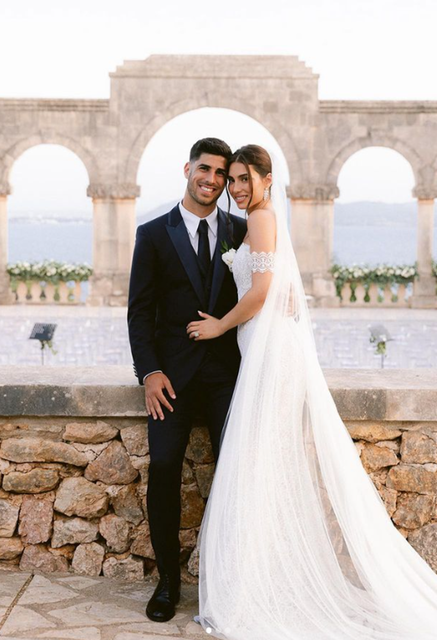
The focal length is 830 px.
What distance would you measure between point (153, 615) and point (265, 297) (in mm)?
1380

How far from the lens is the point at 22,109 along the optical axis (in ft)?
65.7

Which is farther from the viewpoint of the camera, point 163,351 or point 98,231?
point 98,231

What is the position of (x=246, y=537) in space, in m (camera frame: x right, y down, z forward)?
(0.11, 0.85, 3.25)

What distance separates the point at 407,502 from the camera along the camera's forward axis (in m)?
3.76

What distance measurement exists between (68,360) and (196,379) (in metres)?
8.35

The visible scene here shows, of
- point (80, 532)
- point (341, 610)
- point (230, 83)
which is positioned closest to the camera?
point (341, 610)

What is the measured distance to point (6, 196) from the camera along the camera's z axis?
2025 centimetres

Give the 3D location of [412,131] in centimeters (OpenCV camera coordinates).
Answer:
(473, -460, 2009)

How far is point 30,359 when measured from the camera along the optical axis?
11.6 m

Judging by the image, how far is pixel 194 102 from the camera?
20.0 metres

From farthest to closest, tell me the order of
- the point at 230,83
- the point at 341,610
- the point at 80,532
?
the point at 230,83
the point at 80,532
the point at 341,610

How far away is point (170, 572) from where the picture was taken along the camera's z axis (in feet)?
11.5

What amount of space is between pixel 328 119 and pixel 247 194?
1733 centimetres

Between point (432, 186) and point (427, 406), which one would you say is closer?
point (427, 406)

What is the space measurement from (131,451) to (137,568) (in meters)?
0.55

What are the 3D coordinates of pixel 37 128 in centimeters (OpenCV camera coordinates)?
(-440, -465, 2006)

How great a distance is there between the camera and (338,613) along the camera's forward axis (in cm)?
317

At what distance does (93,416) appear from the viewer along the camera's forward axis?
3.82 m

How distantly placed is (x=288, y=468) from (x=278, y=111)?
693 inches

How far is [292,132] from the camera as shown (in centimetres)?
2006

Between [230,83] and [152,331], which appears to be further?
[230,83]

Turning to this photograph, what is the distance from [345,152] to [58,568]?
57.7ft
